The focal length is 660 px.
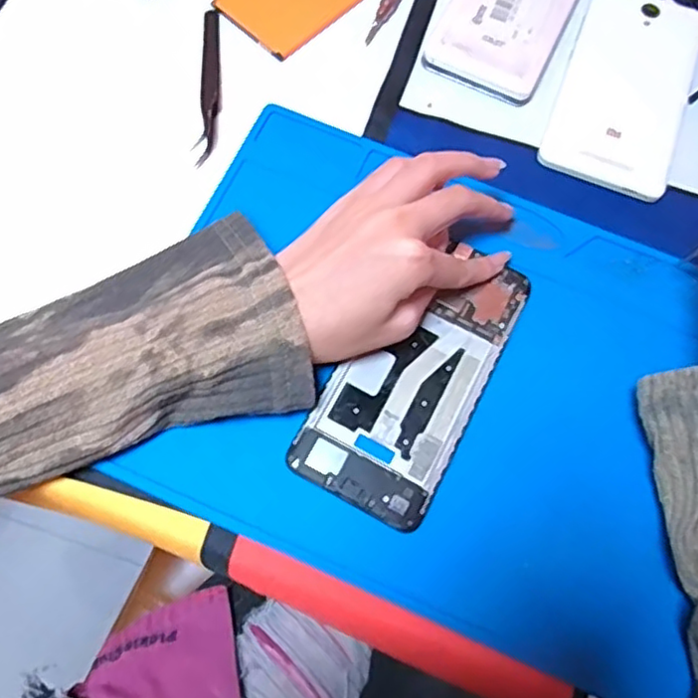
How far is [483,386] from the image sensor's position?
33.9cm

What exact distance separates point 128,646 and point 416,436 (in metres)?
0.282

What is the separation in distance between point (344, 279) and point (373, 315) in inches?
0.84

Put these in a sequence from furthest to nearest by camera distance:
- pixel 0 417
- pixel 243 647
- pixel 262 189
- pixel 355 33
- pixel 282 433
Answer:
pixel 243 647
pixel 355 33
pixel 262 189
pixel 282 433
pixel 0 417

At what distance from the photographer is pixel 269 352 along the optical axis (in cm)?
30.1

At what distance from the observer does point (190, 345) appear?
0.295 metres

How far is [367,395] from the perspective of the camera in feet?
1.102

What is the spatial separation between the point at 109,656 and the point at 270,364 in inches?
11.48

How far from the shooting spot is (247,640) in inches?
18.35

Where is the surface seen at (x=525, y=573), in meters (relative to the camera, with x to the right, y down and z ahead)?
(0.082, 0.104, 0.311)

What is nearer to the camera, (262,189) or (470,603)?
(470,603)

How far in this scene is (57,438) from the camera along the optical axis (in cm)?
29.5

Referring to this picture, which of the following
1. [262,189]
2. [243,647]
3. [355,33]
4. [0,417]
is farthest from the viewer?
[243,647]

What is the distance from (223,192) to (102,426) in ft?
0.490

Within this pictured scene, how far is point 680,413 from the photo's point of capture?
29.8 cm

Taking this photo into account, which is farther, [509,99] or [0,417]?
[509,99]

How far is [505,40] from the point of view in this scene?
0.407m

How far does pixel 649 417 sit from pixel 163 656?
34.7 cm

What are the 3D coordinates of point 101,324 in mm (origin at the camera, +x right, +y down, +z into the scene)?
(-114, -11, 304)

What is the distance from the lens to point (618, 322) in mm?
356

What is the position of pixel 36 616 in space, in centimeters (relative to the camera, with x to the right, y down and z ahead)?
(-48.5, 41.6, 103.8)

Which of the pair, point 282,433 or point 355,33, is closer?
point 282,433

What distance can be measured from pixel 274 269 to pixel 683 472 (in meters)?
0.207
